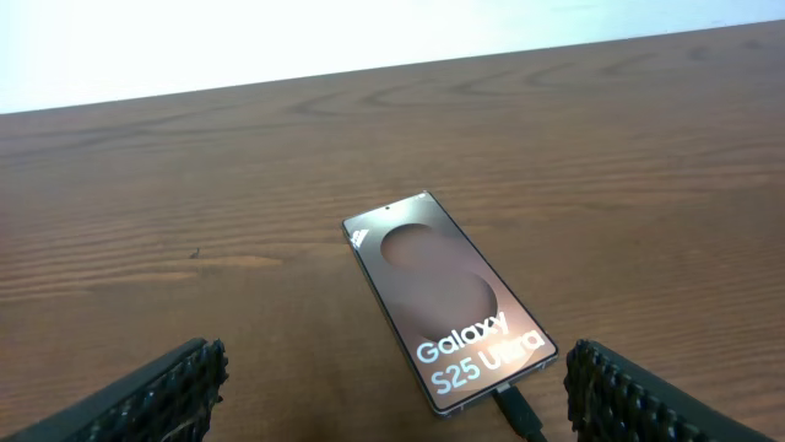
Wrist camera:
**Question:** Are the gripper and the phone at (x=475, y=343) aligned to within 1.9 inches? (Y/N)
**Answer:** N

**Question:** Work out how far the phone at (x=475, y=343) is from the camera's viewpoint. [inches]
**Answer:** 8.9 inches

